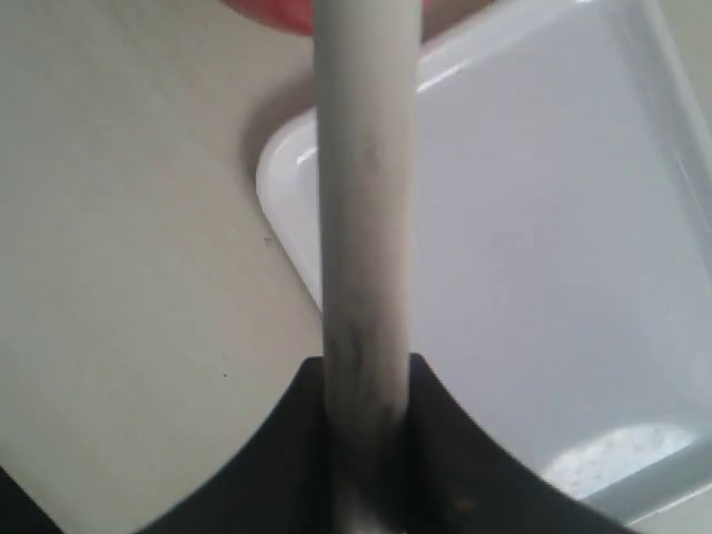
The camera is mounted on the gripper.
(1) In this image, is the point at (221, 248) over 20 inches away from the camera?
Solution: No.
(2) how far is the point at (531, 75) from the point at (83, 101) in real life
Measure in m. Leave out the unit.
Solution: 0.199
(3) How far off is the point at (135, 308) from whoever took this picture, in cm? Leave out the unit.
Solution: 26.7
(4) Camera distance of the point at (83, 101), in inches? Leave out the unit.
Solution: 9.6
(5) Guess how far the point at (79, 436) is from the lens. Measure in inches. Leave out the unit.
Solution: 11.1
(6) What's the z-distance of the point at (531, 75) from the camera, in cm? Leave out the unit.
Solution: 24.8
